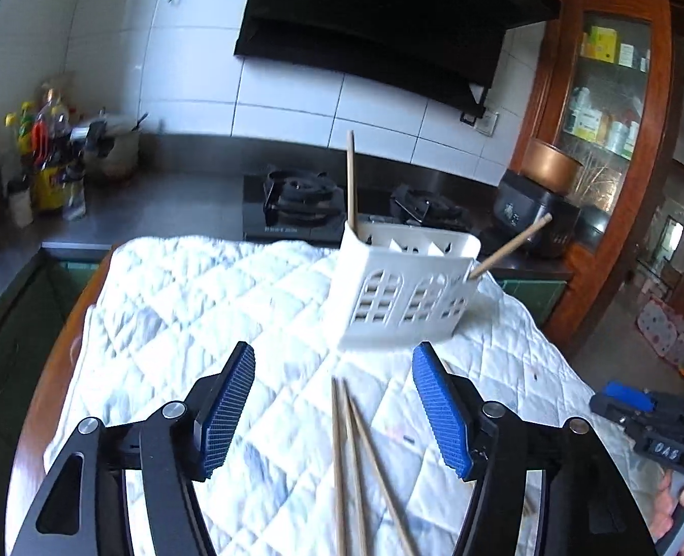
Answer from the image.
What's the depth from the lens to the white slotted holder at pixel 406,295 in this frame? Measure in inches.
Maybe 13.7 inches.
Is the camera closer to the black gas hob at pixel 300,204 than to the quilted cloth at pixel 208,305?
no
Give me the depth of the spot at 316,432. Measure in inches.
10.7 inches from the camera.
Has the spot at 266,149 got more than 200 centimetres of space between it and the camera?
no
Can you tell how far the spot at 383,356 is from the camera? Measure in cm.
38.2 centimetres.
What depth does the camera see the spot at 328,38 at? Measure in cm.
The camera is 73.7 centimetres from the spot at 328,38.
